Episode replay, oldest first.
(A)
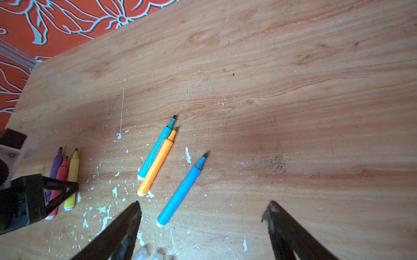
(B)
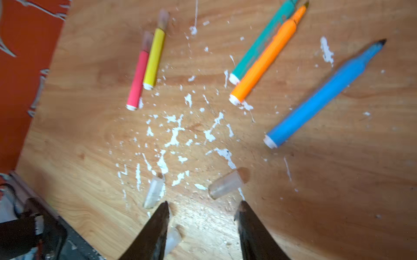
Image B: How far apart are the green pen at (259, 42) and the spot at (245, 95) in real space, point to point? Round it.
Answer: About 0.06 m
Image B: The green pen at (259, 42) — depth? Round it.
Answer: About 0.16 m
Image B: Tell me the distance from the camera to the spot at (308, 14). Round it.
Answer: About 0.16 m
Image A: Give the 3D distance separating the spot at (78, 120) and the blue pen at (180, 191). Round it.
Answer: About 0.36 m
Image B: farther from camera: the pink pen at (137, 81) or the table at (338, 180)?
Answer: The pink pen
